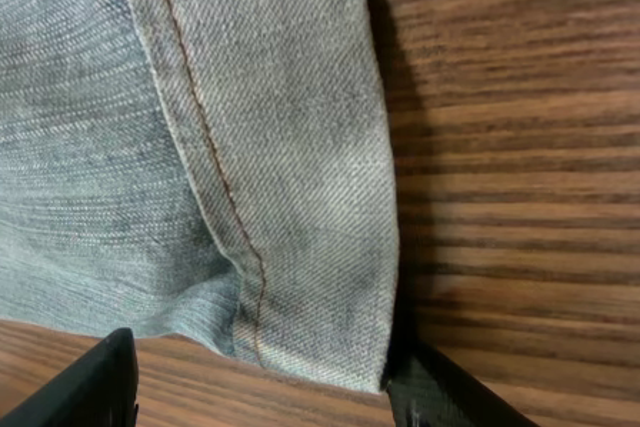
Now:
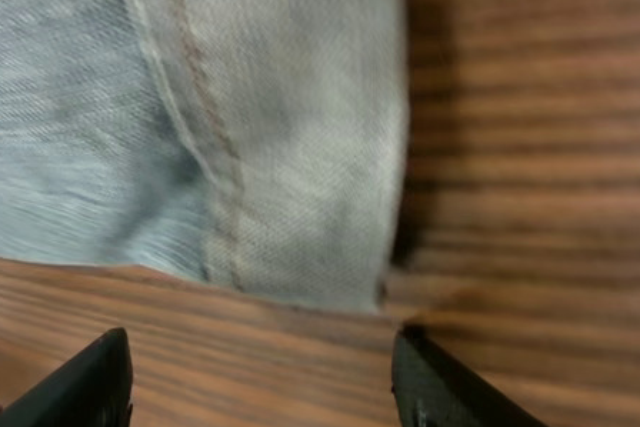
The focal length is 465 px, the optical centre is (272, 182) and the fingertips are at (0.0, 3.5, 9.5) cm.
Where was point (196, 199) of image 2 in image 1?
[226, 285]
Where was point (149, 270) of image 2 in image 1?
[184, 339]
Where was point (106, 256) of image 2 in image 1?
[147, 330]
